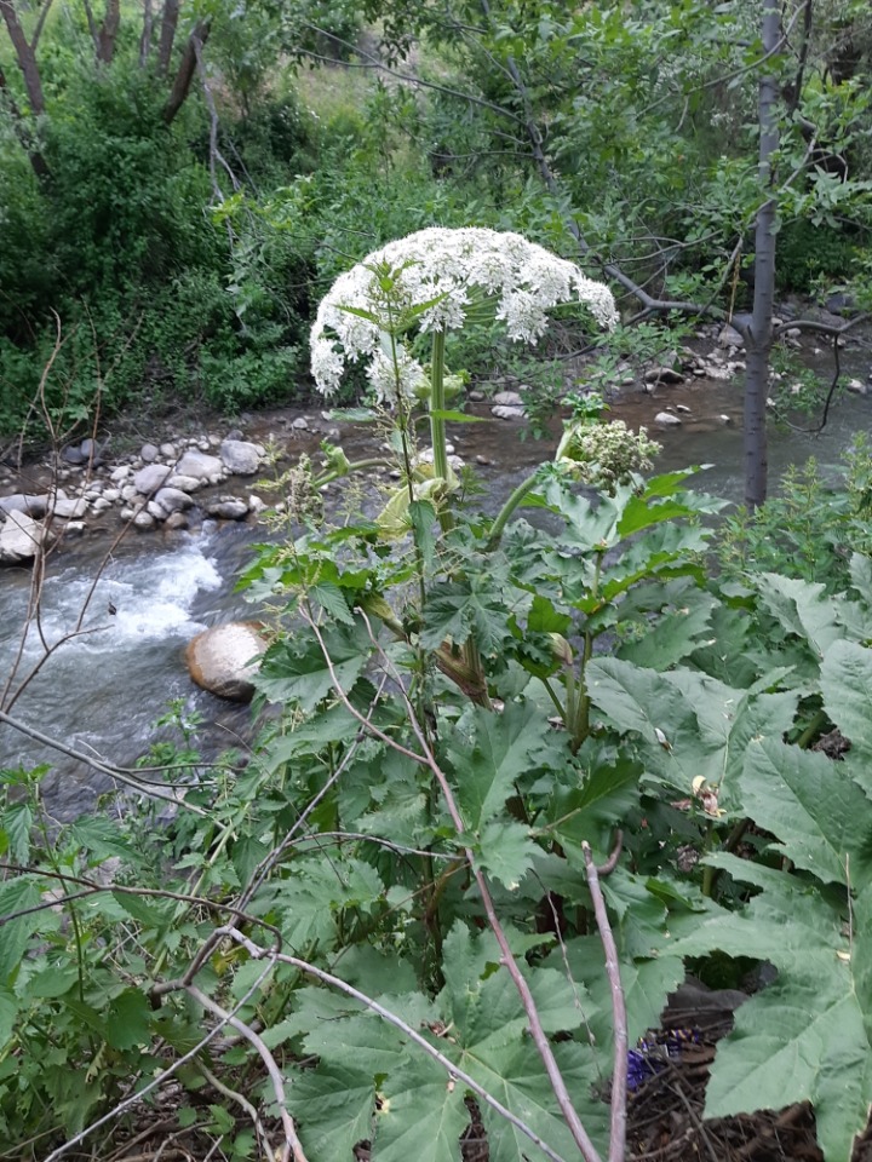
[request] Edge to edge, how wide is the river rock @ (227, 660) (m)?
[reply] ~0.394 meters.
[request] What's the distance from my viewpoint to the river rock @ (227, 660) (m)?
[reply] ~4.895 meters.
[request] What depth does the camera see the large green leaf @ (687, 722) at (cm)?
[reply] ~149.9 centimeters.
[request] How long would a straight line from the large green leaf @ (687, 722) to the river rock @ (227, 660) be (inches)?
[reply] ~144.7 inches.
